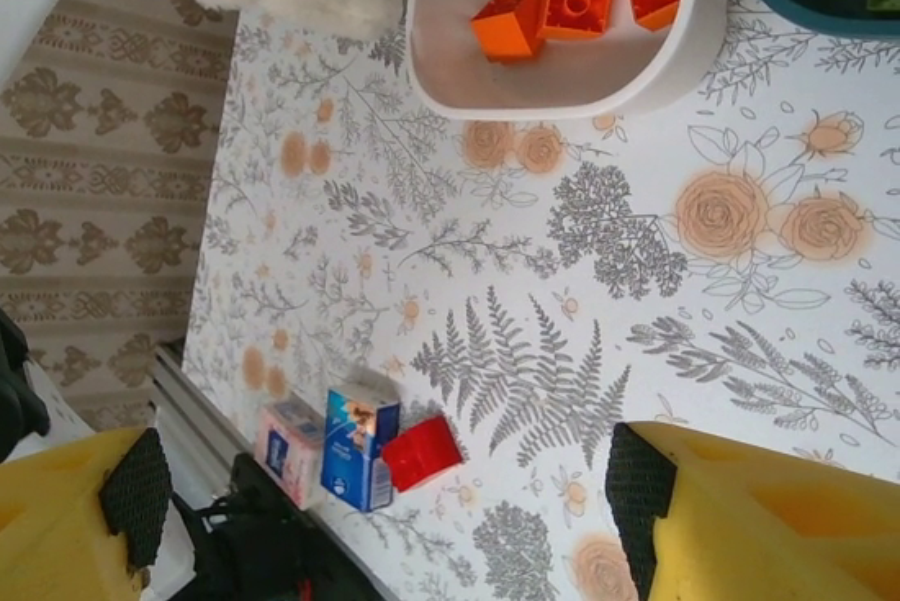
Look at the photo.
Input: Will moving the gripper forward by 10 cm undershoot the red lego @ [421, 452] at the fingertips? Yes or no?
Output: yes
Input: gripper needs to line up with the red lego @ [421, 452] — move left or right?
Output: right
